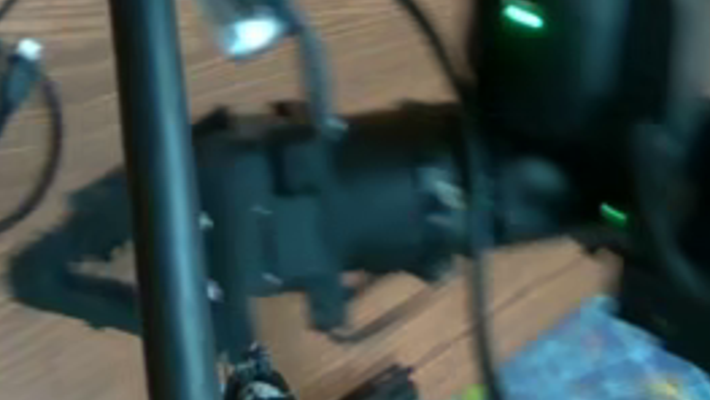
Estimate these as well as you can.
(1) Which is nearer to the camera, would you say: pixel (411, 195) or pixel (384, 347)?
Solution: Pixel (411, 195)
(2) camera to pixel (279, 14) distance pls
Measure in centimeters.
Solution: Roughly 28.8 centimeters
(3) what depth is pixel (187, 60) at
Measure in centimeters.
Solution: Roughly 61.6 centimeters
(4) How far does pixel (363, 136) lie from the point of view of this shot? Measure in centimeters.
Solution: Roughly 30.1 centimeters
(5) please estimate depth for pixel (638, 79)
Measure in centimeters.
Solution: Roughly 26.3 centimeters
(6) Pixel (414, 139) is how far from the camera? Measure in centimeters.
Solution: Roughly 30.1 centimeters
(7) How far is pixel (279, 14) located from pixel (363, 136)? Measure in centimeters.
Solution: Roughly 5.0 centimeters
